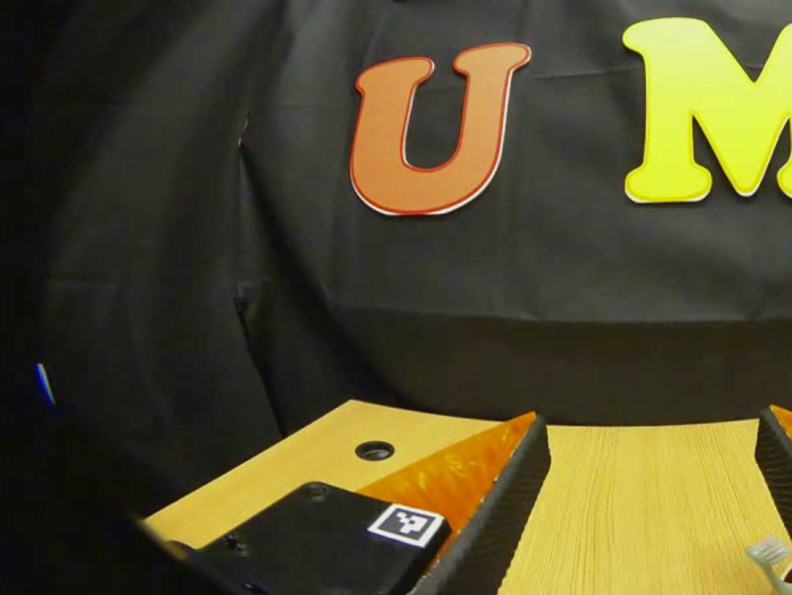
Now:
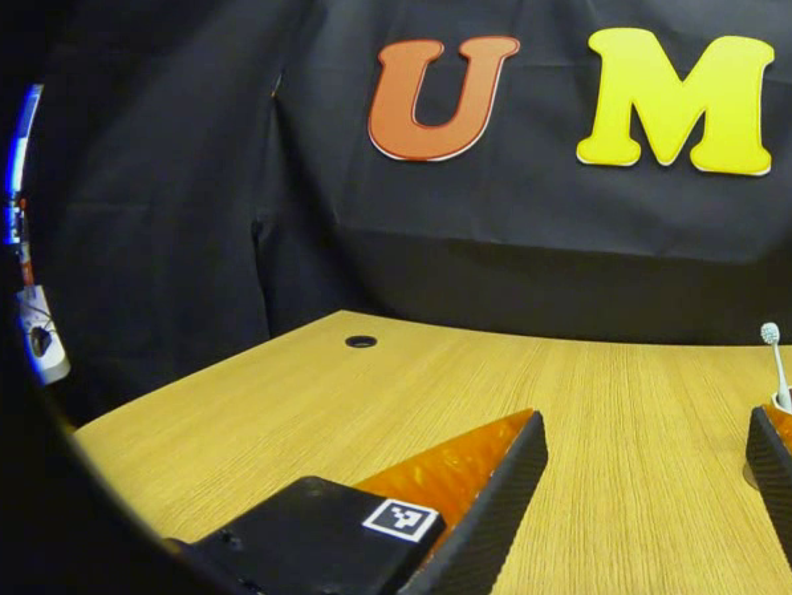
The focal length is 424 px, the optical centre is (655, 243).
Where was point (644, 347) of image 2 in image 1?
hidden
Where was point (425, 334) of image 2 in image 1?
hidden
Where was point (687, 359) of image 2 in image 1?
hidden
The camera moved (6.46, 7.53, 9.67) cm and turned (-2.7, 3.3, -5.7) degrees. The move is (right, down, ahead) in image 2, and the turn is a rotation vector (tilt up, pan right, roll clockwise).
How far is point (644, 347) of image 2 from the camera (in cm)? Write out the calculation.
In image 1: hidden, so can't triangulate
Depth ≈ 54.8 cm
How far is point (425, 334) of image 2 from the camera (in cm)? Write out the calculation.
In image 1: hidden, so can't triangulate
Depth ≈ 49.4 cm
